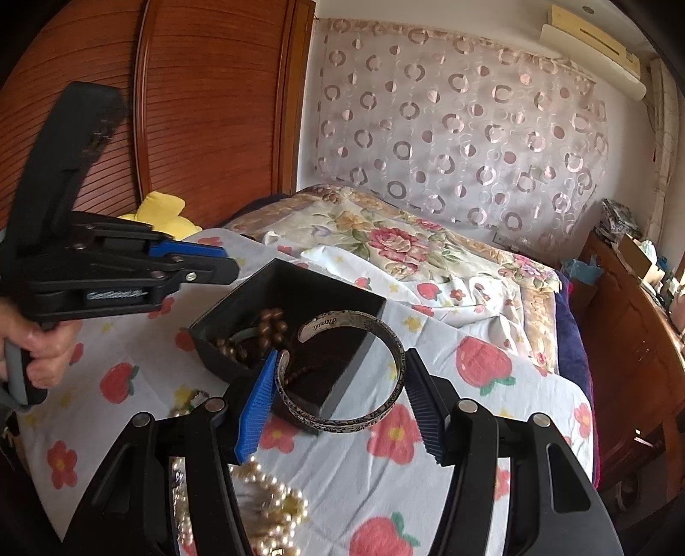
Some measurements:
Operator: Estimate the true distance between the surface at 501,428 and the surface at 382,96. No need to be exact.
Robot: 83 inches.
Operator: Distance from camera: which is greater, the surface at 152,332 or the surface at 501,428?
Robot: The surface at 152,332.
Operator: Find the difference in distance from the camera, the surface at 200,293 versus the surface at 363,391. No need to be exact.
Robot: 3 inches.
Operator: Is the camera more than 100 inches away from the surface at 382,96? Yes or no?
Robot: No.
